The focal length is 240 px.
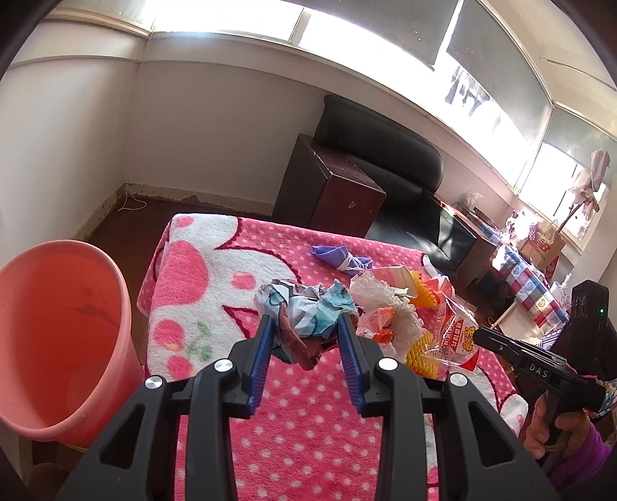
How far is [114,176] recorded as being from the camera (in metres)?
0.916

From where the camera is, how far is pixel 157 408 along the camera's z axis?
52 mm

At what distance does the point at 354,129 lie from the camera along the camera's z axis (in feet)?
3.306

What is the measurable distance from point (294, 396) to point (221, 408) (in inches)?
6.21

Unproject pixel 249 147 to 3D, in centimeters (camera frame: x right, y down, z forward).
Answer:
(-30.9, -61.5, 114.6)

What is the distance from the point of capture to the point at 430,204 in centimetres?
112.5

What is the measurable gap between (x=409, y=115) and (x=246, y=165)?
38.88 inches

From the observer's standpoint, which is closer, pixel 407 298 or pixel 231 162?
pixel 407 298

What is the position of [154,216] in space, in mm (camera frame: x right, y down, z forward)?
(-816, -248, 1074)

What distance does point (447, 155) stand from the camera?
134.9 centimetres

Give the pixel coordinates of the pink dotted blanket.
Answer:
[301, 436]

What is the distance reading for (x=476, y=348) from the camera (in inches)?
7.95

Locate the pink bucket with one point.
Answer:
(50, 339)

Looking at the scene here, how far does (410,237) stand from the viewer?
0.960 meters

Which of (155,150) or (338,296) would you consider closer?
(338,296)

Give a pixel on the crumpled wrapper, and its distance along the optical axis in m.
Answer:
(305, 312), 0.129 m

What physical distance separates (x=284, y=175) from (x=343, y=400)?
1.233 m

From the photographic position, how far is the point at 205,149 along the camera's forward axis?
109.4cm

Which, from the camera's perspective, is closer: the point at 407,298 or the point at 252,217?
the point at 407,298

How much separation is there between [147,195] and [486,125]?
8.099 feet
